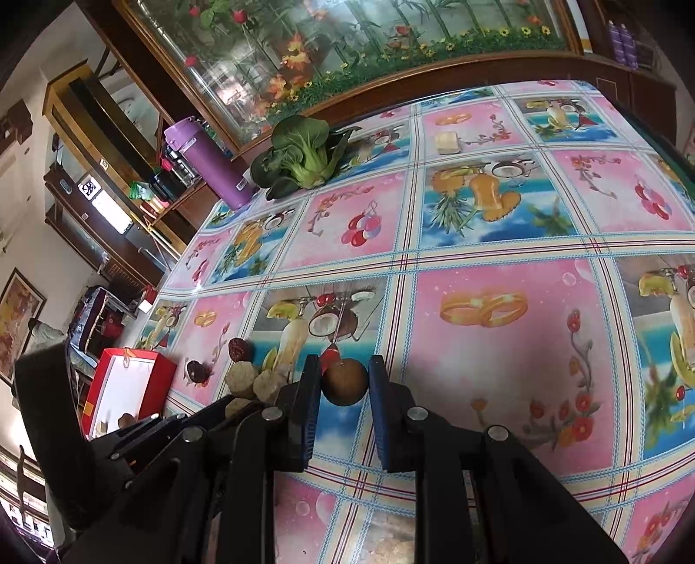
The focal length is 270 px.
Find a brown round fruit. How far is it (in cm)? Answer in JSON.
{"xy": [346, 378], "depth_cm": 11.4}
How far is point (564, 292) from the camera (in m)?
0.119
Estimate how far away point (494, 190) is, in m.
0.192
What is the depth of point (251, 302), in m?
0.256
